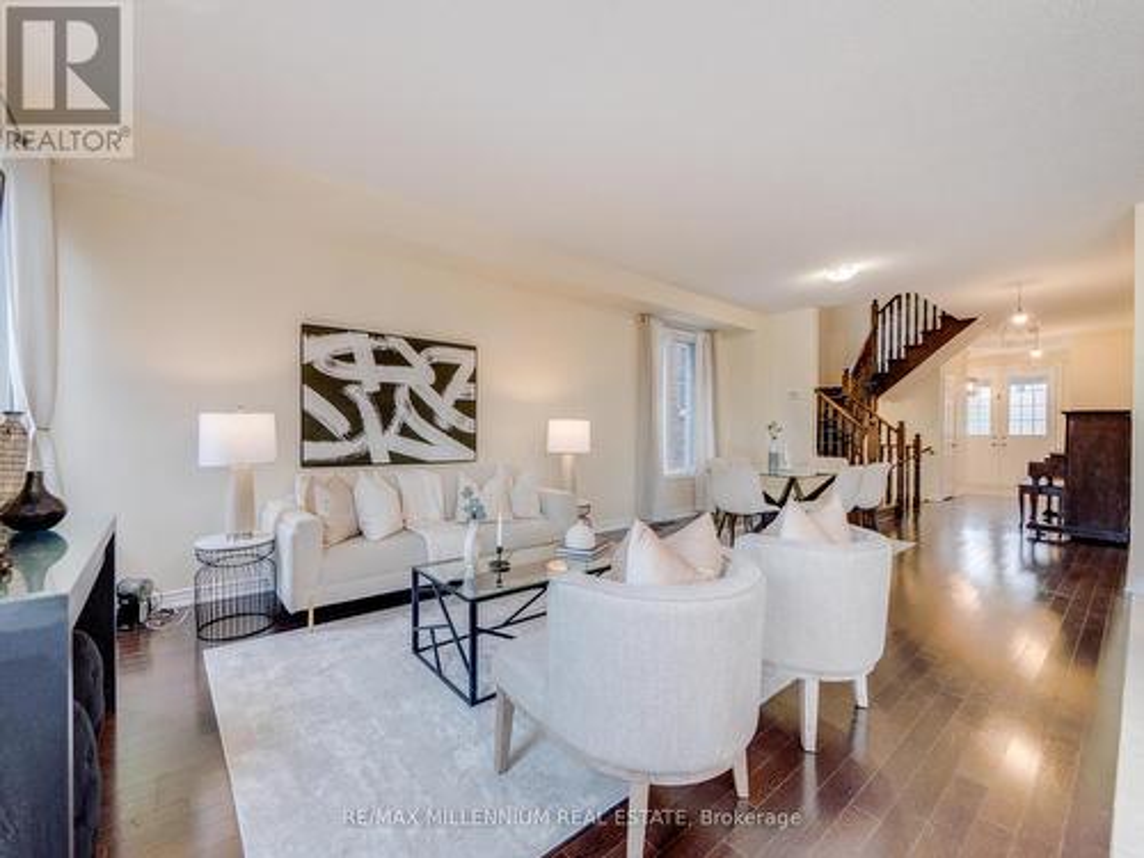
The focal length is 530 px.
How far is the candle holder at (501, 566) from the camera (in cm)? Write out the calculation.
Edge pixels: (498, 545), (498, 586)
Physical size ≈ 22.4 cm
Size in the image = 586 - 545 = 41 px
Distance from the camera = focal length · physical size / size in the image = 530 · 22.4 / 41 = 289.6 cm
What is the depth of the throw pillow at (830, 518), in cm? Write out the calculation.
Edge pixels: (827, 495), (844, 542)
Physical size ≈ 22.7 cm
Size in the image = √((844 - 827)² + (542 - 495)²) = 50 px
Distance from the camera = focal length · physical size / size in the image = 530 · 22.7 / 50 = 240.6 cm
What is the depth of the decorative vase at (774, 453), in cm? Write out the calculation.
Edge pixels: (777, 437), (774, 473)
Physical size ≈ 39.1 cm
Size in the image = √((777 - 774)² + (473 - 437)²) = 36 px
Distance from the camera = focal length · physical size / size in the image = 530 · 39.1 / 36 = 575.6 cm
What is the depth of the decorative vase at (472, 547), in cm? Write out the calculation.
Edge pixels: (471, 520), (471, 580)
Physical size ≈ 31.2 cm
Size in the image = 580 - 520 = 60 px
Distance from the camera = focal length · physical size / size in the image = 530 · 31.2 / 60 = 275.6 cm
